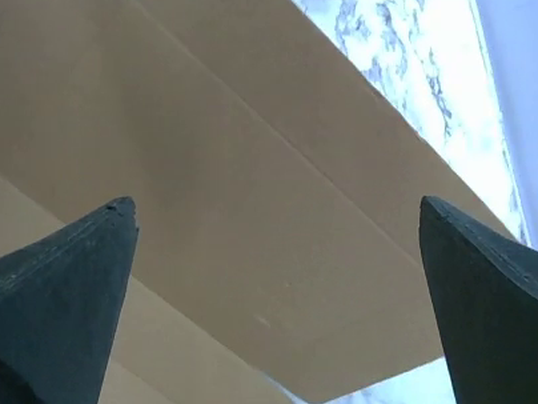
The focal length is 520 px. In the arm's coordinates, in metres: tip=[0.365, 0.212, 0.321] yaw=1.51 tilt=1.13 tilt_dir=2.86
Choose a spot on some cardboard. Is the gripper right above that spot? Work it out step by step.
Cardboard: at (192, 96)
Spot straight below the gripper: (150, 236)
Gap right in the picture ~ 0.004 m
Gap up in the picture ~ 0.070 m
Picture right, in the arm's axes = (cos(yaw), sin(yaw)) = (cos(1.51), sin(1.51)) = (0.061, 0.998)
Picture up, in the arm's axes = (-sin(yaw), cos(yaw)) = (-0.998, 0.061)
Move = gap right * picture right + gap up * picture up = 0.004 * (0.061, 0.998) + 0.070 * (-0.998, 0.061) = (-0.070, 0.008) m
New position = tip + move = (0.365, 0.212) + (-0.070, 0.008) = (0.295, 0.220) m
Distance to move = sqrt((-0.070)**2 + 0.008**2) = 0.070 m
Lined up (within 0.02 m)? 0.070 >= 0.02, so no
